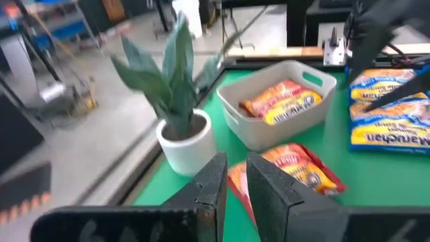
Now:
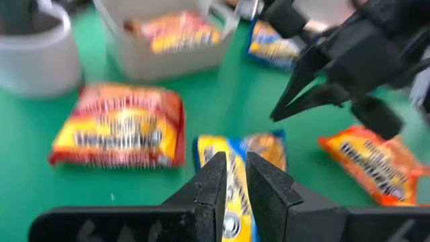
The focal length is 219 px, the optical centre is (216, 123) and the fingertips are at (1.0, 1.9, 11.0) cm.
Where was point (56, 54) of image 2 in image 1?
[204, 144]
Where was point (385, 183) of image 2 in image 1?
out of view
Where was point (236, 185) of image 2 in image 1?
out of view
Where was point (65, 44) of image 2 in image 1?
[208, 136]
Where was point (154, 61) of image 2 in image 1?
[269, 130]
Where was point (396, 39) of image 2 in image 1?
out of view
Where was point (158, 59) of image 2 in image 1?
[272, 128]
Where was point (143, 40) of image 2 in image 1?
[256, 114]
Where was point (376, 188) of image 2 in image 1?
out of view
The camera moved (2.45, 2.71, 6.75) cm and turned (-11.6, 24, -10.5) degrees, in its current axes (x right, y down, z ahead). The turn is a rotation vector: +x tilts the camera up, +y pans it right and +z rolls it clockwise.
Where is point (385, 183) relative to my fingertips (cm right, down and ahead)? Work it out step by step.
Match in image 1: out of view, so can't triangulate
Depth ≈ 27.2 cm
Right of the camera ≈ 21.3 cm
Down from the camera ≈ 7.6 cm
Offset = (right, down, depth) - fingertips = (21.3, 7.6, 27.2) - (1.0, 1.9, 11.0) = (20.3, 5.7, 16.2) cm
If I closed now, would that point be between the fingertips? no
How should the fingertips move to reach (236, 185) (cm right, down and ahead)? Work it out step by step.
Match in image 1: out of view, so can't triangulate
Depth ≈ 22.4 cm
Right of the camera = (x - centre x) * depth / focal length = (236 - 216) * 22.4 / 219 = 2.0 cm
Down from the camera = (y - centre y) * depth / focal length = (185 - 123) * 22.4 / 219 = 6.3 cm
Offset = (right, down, depth) - fingertips = (2.0, 6.3, 22.4) - (1.0, 1.9, 11.0) = (1.0, 4.4, 11.4) cm
If I closed now, would that point be between the fingertips? no
